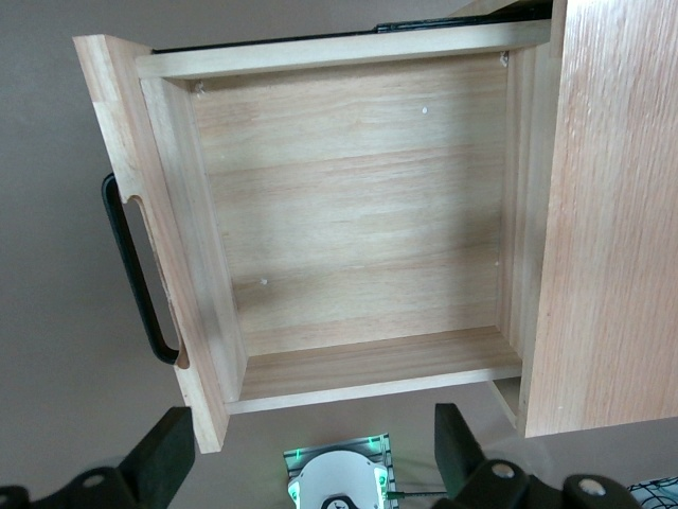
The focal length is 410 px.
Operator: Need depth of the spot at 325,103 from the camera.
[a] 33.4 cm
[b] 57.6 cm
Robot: [a] 33.4 cm
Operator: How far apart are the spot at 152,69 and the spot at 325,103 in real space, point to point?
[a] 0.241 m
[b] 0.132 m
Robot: [b] 0.132 m
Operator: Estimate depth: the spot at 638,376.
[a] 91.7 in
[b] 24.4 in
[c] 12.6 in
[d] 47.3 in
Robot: [c] 12.6 in
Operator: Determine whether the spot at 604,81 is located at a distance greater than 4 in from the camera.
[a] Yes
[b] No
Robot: [a] Yes
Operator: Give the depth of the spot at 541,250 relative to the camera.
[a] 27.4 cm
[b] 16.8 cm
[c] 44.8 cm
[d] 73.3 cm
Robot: [a] 27.4 cm
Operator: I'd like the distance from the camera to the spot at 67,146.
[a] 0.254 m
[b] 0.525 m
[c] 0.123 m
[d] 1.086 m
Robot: [b] 0.525 m
